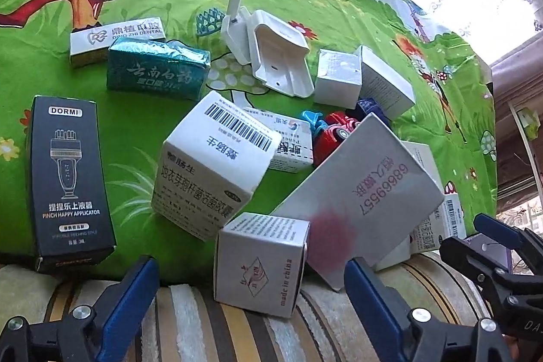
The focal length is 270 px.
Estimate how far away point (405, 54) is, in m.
0.41
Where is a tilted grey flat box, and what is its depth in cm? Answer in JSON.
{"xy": [363, 198], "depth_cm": 13.4}
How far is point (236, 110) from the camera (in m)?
0.11
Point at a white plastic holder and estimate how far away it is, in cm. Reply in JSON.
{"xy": [277, 60], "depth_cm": 22.6}
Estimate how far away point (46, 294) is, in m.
0.10
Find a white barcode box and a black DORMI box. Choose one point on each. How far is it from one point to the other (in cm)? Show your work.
White barcode box: pixel (213, 164), depth ≈ 9.8 cm
Black DORMI box: pixel (69, 181), depth ≈ 10.0 cm
Difference across the image ≈ 6.9 cm
Depth difference = 10.0 - 9.8 = 0.2 cm
Total distance = sqrt(difference across the image^2 + depth difference^2) = sqrt(6.9^2 + 0.2^2) = 6.9 cm
